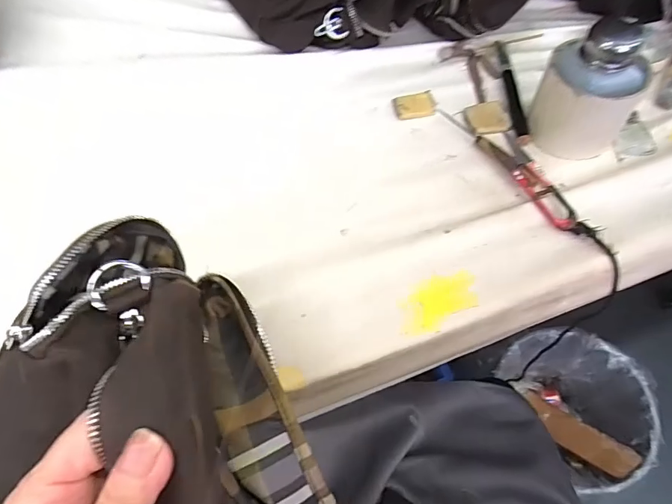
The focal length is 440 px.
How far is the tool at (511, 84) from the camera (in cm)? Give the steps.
Edges: (502, 42), (522, 137)
Real size across the view ≈ 9.5 cm
Size in pixels = √((522 - 502)² + (137 - 42)²) = 97 px
Distance = focal length × real size / size in pixels = 440 × 9.5 / 97 = 43.1 cm
